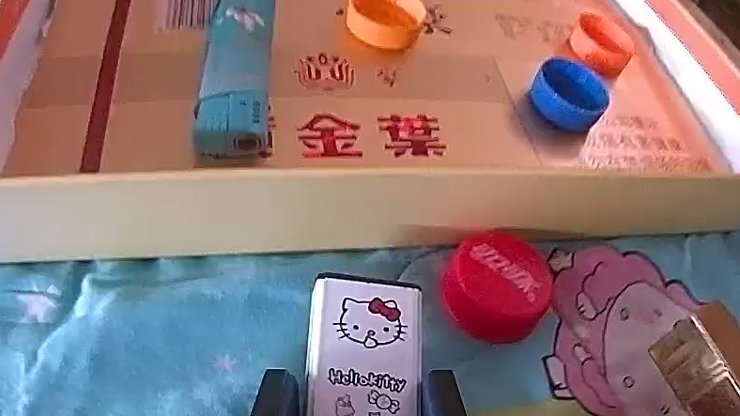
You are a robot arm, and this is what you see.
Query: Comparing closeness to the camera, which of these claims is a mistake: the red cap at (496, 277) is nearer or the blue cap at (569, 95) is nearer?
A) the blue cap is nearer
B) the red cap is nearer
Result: A) the blue cap is nearer
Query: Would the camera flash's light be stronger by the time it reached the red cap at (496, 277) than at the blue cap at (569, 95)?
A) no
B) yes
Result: B) yes
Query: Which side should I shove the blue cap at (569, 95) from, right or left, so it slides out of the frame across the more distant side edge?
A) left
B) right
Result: B) right
